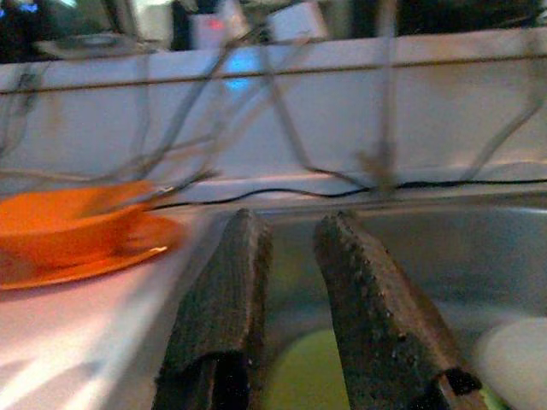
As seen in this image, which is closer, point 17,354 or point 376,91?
point 17,354

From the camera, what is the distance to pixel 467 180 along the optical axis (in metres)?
0.543

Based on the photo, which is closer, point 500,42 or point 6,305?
point 6,305

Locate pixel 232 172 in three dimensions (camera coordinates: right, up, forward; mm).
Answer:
(-65, 46, 532)

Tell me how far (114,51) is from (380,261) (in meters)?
0.508

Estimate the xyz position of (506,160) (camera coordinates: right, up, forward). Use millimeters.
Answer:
(376, 67, 543)

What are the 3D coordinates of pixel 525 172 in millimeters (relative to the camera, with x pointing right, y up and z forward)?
(405, 46, 542)

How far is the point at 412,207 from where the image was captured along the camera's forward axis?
47.1cm

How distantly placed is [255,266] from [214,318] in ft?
0.049

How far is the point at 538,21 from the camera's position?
49.9cm

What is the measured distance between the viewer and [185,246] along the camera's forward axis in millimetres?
391

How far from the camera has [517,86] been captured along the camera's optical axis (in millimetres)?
507

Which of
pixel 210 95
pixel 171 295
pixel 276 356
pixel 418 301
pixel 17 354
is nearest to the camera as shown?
pixel 418 301

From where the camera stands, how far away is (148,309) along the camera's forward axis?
0.868ft

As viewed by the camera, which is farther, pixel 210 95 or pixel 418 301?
pixel 210 95

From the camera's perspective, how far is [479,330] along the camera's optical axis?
0.474 m

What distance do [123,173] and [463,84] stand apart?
1.735 ft

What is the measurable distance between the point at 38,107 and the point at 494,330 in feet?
2.365

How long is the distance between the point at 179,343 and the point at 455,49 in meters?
0.554

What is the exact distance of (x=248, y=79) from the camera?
1.580 feet

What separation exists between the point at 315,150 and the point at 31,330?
0.402 meters

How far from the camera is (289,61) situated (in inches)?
18.70

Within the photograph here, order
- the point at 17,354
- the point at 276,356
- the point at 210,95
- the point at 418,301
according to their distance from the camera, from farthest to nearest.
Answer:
the point at 210,95 → the point at 276,356 → the point at 17,354 → the point at 418,301
